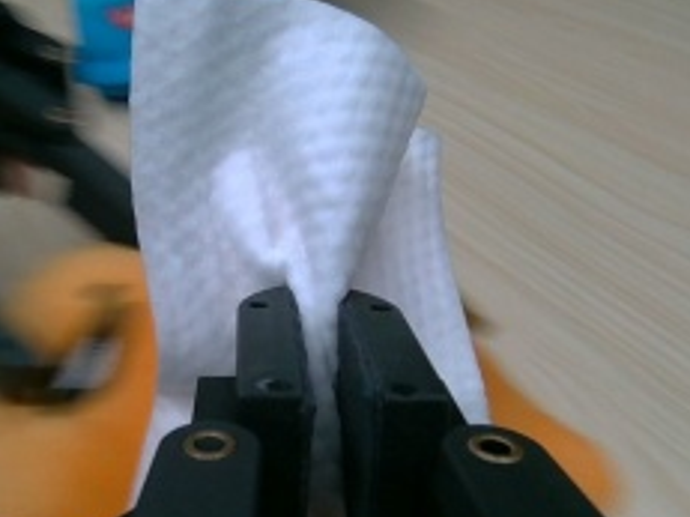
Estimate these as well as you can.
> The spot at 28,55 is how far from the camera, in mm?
166 mm.
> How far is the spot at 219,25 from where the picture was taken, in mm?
111 mm.
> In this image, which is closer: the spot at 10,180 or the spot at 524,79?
The spot at 10,180.
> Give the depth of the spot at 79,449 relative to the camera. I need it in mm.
105 mm.
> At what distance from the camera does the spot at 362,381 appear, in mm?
80 mm.
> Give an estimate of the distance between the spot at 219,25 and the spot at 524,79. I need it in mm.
313 mm.
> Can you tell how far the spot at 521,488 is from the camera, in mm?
63 mm.
